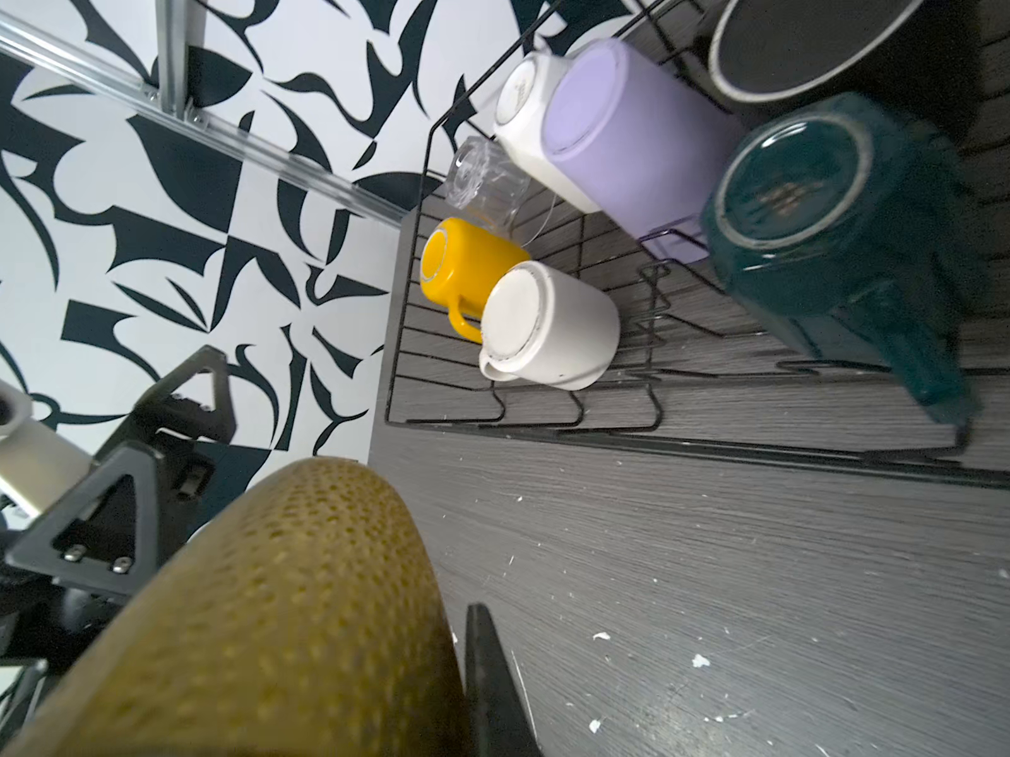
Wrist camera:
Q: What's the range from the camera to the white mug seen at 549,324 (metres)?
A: 0.295 m.
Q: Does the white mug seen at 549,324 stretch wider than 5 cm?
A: Yes.
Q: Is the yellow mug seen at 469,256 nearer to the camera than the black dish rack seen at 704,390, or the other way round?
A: The black dish rack.
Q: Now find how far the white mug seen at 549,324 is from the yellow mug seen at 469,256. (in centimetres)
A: 12.3 cm.
